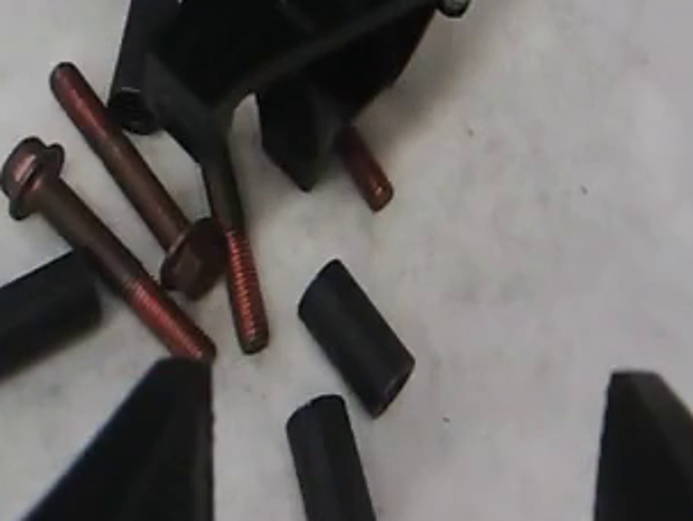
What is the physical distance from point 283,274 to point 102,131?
2.40 inches

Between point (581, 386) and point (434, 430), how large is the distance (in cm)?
4.3

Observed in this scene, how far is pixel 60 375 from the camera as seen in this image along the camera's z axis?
0.287 metres

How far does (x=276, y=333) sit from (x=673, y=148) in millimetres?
139

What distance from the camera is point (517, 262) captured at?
321mm

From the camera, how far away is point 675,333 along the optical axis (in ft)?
1.057

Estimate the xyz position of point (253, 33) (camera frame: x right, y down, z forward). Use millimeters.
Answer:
(-21, -50, 249)

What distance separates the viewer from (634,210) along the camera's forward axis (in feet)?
1.104

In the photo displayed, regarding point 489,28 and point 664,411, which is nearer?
point 664,411

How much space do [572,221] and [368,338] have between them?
8.1cm

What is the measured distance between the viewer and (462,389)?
30.3cm

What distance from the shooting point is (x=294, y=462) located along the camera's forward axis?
0.283 m

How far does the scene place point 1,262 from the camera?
0.972ft

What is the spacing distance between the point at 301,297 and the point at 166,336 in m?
0.038

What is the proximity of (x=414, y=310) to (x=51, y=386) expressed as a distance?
3.70 inches

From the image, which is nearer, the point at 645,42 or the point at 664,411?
the point at 664,411

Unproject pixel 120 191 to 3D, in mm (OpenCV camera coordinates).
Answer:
(-60, -19, 306)

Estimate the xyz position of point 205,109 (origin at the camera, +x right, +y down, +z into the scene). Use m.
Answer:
(-0.032, -0.034, 0.256)

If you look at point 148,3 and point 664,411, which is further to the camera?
point 148,3

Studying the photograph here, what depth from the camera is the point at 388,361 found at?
28.6 cm

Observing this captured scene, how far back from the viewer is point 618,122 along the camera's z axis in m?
0.347
